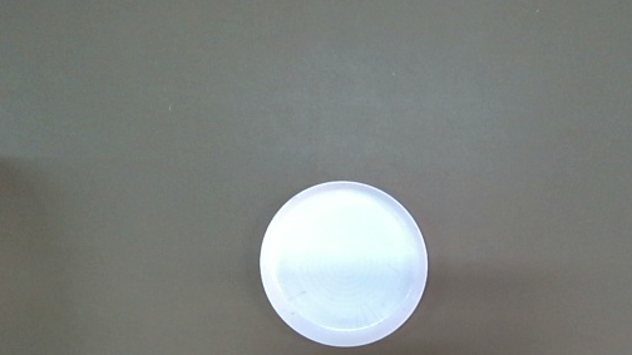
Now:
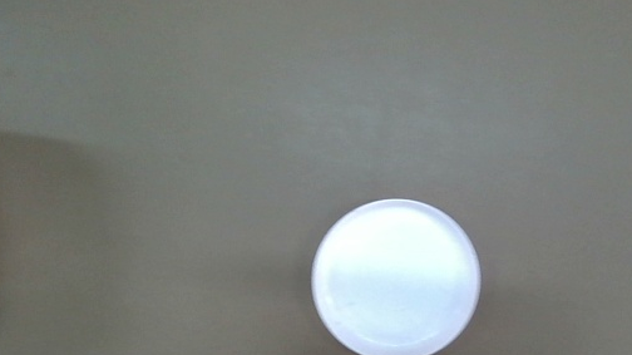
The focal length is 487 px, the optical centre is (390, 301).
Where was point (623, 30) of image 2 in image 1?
out of view
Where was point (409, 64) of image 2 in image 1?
[331, 43]
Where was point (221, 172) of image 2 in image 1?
[157, 174]
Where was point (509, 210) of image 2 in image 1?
[451, 180]
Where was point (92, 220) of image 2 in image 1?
[37, 236]
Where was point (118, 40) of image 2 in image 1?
[36, 52]
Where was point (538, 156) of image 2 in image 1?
[474, 121]
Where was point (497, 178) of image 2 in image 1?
[435, 149]
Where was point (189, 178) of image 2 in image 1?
[127, 184]
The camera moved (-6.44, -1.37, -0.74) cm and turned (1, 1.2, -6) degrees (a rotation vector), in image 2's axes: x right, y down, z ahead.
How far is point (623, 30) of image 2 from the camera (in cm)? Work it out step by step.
Match in image 1: out of view, so can't triangulate
Depth by eye ≈ 50.4 cm
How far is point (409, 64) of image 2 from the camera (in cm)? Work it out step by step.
Match in image 1: (331, 43)
Lens distortion: small
Corrected for the turn = (331, 43) rotated by (-1, -1.2, 6) degrees = (348, 48)
Shift in x = 348 − 409 = -61 px
Pixels from centre = 348 − 390 = -42 px
Depth = (focal length × move right − pixels from centre × move ahead) ÷ shift = (487 × (-6.44) − (-42) × (-0.74)) ÷ (-61) = (-3136.28 − 31.08) ÷ (-61) = -3167.36 ÷ (-61) = 51.9 cm
